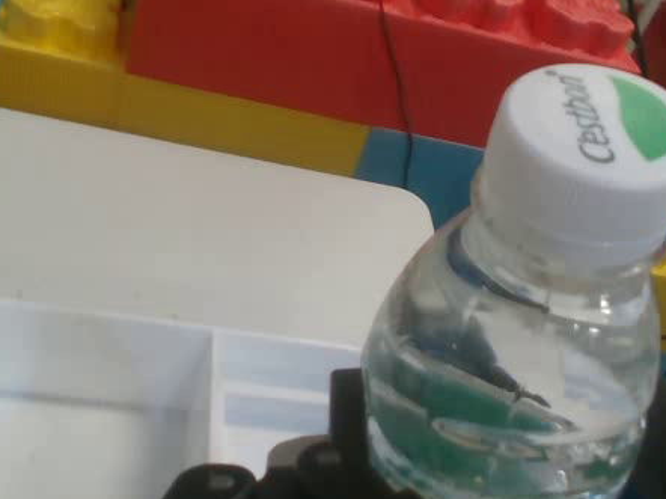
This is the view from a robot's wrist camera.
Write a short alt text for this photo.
A clear plastic bottle with a white cap is seen close up, with a white tray and large colorful toy-style bricks behind it.
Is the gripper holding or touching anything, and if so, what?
The black gripper at the bottom edge appears to be holding or touching a clear plastic bottle.
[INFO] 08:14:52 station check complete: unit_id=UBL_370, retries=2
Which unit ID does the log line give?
The log line gives the unit ID as UBL_370.
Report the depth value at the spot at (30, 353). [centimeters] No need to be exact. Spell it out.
Fifty-three centimetres
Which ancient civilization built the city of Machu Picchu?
The Inca
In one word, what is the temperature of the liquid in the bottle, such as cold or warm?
Unknown
